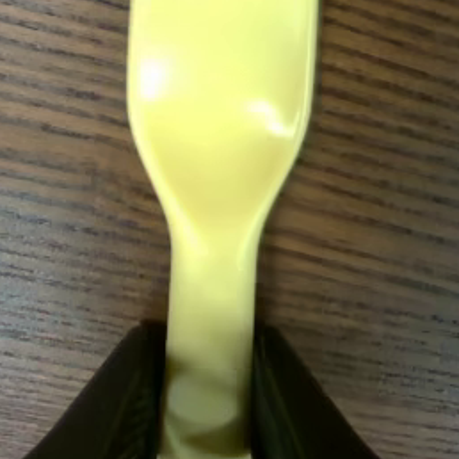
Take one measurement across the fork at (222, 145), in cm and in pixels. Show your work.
Physical size ~ 2.2 cm
Edge pixels: (135, 140), (297, 150)
Size in the image = sqrt((297 - 135)**2 + (150 - 140)**2) = 162 px
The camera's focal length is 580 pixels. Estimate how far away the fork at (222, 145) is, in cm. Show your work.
Depth = focal length * physical size / size in the image = 580 * 2.2 / 162 = 7.9 cm
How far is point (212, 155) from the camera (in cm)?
8.0
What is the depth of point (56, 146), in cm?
8.8
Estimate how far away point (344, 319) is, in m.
0.096
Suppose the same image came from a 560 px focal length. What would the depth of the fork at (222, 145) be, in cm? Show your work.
Depth = focal length * physical size / size in the image = 560 * 2.2 / 162 = 7.6 cm
